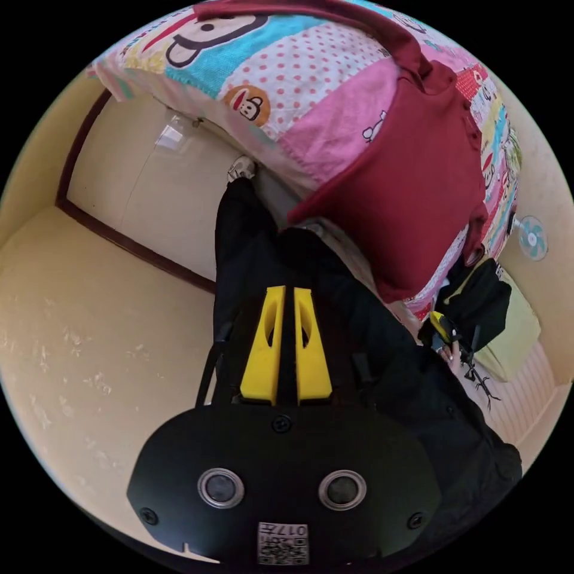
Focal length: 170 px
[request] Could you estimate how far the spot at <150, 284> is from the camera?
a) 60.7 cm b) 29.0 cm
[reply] a
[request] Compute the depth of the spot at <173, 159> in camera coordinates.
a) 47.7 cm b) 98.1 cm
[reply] a
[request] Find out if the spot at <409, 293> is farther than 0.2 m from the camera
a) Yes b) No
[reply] a
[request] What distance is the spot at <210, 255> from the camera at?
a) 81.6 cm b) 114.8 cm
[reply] a
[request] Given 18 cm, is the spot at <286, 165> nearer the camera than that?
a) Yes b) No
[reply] b
